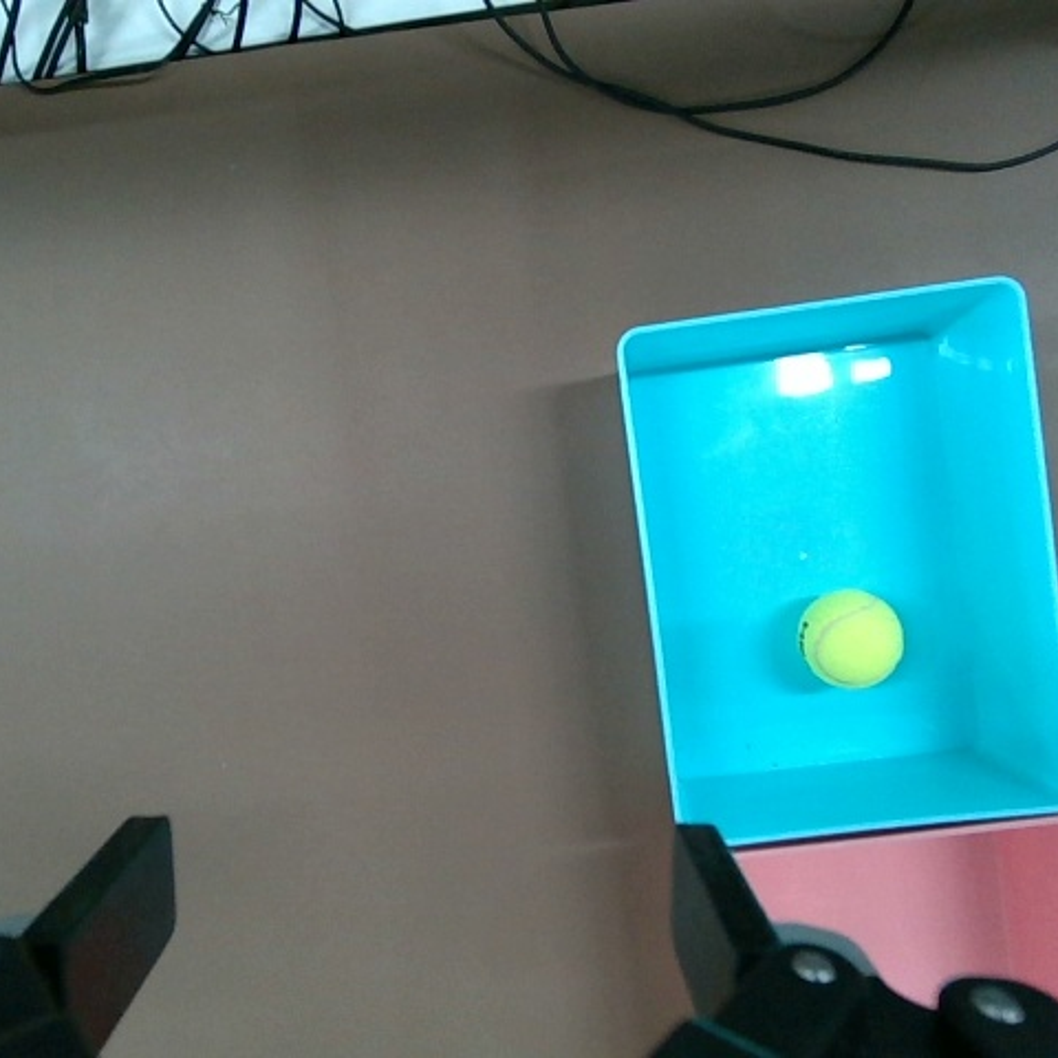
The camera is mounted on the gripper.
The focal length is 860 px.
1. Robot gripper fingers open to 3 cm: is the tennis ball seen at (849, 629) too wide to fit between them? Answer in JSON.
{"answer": true}
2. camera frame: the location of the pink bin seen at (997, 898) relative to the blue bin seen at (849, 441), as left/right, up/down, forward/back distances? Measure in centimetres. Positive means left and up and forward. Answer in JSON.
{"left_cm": -10.3, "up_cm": -32.4, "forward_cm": -0.8}
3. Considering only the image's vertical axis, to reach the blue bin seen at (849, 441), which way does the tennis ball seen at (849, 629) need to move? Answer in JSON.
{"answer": "up"}
